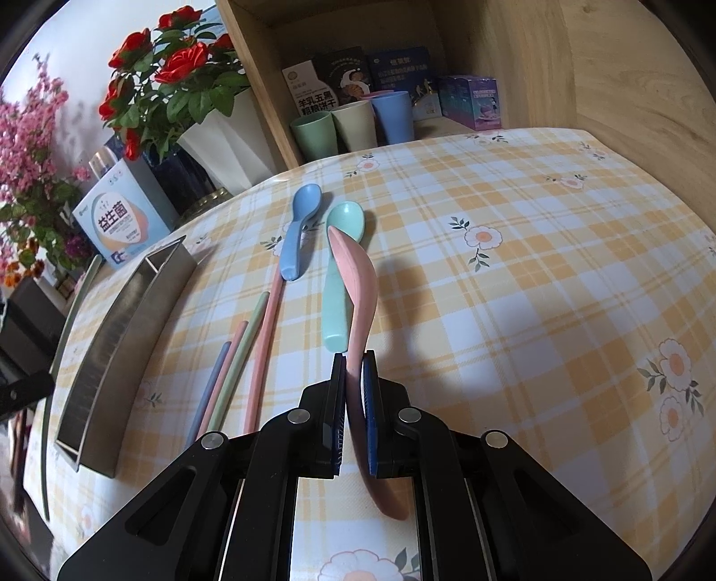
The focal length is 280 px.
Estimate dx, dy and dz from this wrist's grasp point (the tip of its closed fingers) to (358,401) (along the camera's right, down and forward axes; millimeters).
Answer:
(1, 4, -26)

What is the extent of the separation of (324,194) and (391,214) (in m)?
0.114

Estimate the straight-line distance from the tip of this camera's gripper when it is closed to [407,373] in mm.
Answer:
30

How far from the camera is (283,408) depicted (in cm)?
14.6

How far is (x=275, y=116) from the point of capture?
330mm

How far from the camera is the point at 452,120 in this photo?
52.3 cm

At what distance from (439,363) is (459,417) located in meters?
0.033

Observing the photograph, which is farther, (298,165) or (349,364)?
(298,165)

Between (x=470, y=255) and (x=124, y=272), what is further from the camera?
(x=124, y=272)

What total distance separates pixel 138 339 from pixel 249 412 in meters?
0.155

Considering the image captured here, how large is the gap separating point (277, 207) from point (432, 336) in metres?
0.281

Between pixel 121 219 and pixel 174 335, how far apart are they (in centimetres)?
52.1

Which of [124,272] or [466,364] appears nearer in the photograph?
[466,364]

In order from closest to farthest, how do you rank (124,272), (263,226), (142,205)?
(263,226) → (124,272) → (142,205)

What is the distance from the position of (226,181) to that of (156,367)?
34.8 centimetres

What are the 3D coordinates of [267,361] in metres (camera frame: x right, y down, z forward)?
(-0.057, 0.043, 0.174)

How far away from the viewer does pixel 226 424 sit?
14.7 cm

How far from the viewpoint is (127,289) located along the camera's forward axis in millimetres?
267

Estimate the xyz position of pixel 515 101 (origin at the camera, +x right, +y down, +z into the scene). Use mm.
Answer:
(293, -354, 340)

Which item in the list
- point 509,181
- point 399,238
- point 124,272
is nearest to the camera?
point 399,238

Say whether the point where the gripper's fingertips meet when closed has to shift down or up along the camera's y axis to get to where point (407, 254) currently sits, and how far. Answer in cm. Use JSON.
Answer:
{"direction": "up", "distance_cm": 6.9}

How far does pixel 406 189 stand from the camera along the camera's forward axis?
0.279m

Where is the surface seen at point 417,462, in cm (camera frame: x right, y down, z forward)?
(1.7, 4.5, 6.4)

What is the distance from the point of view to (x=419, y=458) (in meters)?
0.062

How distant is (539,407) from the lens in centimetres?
10.3

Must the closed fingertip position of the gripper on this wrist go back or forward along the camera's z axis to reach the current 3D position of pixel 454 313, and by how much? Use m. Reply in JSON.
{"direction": "forward", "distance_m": 0.028}

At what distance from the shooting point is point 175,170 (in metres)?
0.544
